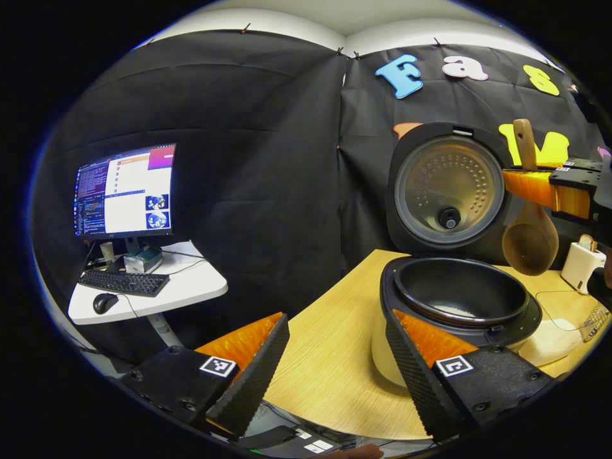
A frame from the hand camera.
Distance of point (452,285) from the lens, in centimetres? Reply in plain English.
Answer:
Point (452,285) is at a depth of 28.6 cm.
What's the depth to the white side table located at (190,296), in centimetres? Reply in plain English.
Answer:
The white side table located at (190,296) has a depth from the camera of 39.1 cm.
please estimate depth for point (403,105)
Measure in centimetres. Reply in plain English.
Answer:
In camera coordinates, point (403,105) has a depth of 70.7 cm.
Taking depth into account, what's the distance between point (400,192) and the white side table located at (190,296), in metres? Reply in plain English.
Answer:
The estimated distance from the white side table located at (190,296) to point (400,192) is 0.499 m.
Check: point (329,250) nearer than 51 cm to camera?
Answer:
Nope
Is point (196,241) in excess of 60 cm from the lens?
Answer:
Yep
